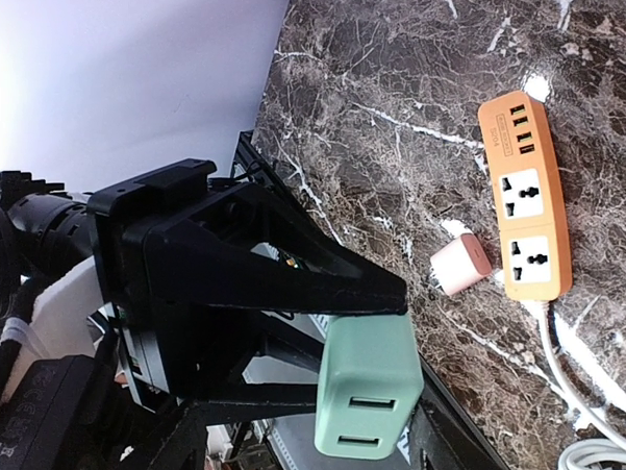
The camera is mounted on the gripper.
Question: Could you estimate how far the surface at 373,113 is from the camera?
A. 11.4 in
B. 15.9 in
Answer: B

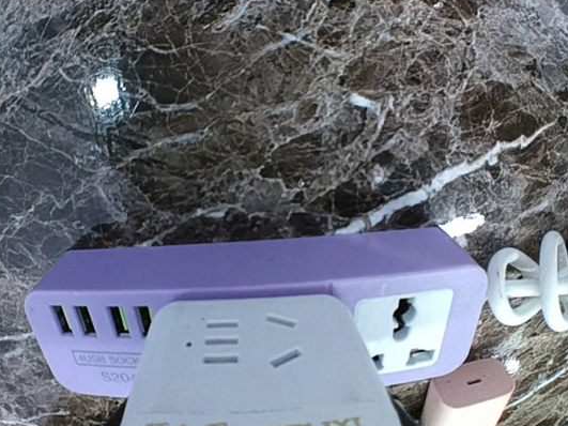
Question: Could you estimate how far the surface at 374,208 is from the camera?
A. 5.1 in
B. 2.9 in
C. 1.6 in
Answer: A

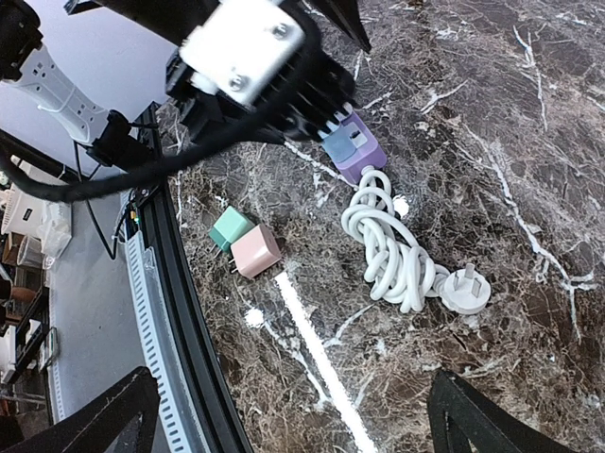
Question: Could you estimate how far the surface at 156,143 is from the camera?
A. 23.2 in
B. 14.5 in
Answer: A

